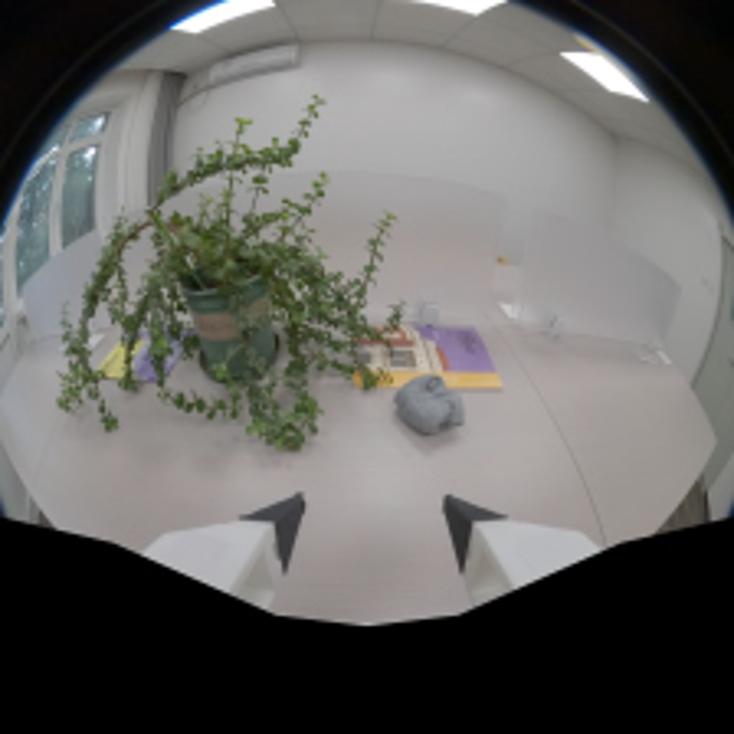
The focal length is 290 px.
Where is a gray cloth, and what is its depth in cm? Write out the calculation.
Position in the image: (424, 404)
Edges: (400, 416), (458, 393)
Apparent span = √((458 − 400)² + (416 − 393)²) = 62 px
Actual span ≈ 8.5 cm
Distance = focal length × actual span ÷ apparent span = 290 × 8.5 ÷ 62 = 39.8 cm
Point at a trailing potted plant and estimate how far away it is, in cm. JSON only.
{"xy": [221, 276], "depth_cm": 29.7}
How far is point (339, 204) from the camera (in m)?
0.441
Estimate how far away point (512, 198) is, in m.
1.734
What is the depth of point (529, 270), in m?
0.555
